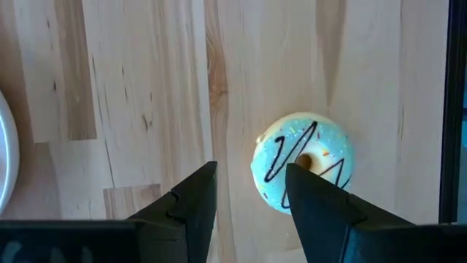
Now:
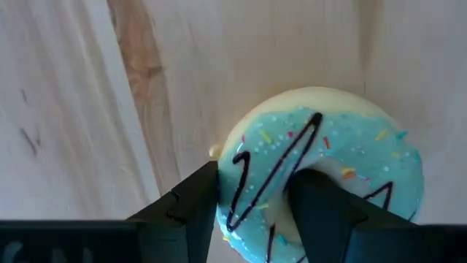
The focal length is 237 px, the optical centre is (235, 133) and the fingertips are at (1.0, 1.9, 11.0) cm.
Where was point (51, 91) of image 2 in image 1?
[166, 97]
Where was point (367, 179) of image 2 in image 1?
[333, 156]
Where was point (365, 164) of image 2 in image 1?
[333, 148]
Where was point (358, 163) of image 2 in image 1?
[330, 147]
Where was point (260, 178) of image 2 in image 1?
[287, 151]
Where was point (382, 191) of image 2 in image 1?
[339, 163]
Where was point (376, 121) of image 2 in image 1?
[338, 129]
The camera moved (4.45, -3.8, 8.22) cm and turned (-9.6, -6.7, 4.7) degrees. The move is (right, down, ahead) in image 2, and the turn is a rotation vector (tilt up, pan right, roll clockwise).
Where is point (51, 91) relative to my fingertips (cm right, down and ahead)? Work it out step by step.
In image 1: (166, 97)
Lens distortion: small
With the camera's turn undone = (166, 97) rotated by (9.6, 6.7, -4.7) degrees = (189, 61)
Shift in x = 189 - 51 = 138 px
Pixels from centre = 189 - 235 = -46 px
Depth = (focal length * move right - pixels from centre * move ahead) / shift = (237 * 4.45 - (-46) * 8.22) / 138 = (1054.65 - (-378.12)) / 138 = 1432.77 / 138 = 10.4 cm
Right of the camera = (x - centre x) * depth / focal length = (51 - 235) * 10.4 / 237 = -8.1 cm
Down from the camera = (y - centre y) * depth / focal length = (91 - 133) * 10.4 / 237 = -1.8 cm
From the fingertips = (right, down, depth) - fingertips = (-8.1, -1.8, 10.4) - (1.0, 1.9, 11.0) = (-9.1, -3.7, -0.6) cm
Between the fingers? no
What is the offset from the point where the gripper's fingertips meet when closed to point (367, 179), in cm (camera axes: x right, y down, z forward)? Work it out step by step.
In image 1: (333, 156)
Lens distortion: small
With the camera's turn undone = (333, 156) rotated by (9.6, 6.7, -4.7) degrees = (367, 107)
Shift in y = 107 - 179 = -72 px
Pixels from centre = 107 - 133 = -26 px
Depth = (focal length * move down - pixels from centre * move ahead) / shift = (237 * (-3.8) - (-26) * 8.22) / (-72) = (-900.6 - (-213.72)) / (-72) = -686.88 / (-72) = 9.5 cm
Right of the camera = (x - centre x) * depth / focal length = (367 - 235) * 9.5 / 237 = 5.3 cm
Down from the camera = (y - centre y) * depth / focal length = (179 - 133) * 9.5 / 237 = 1.8 cm
From the fingertips = (right, down, depth) - fingertips = (5.3, 1.8, 9.5) - (1.0, 1.9, 11.0) = (4.3, -0.1, -1.5) cm
Between the fingers? maybe
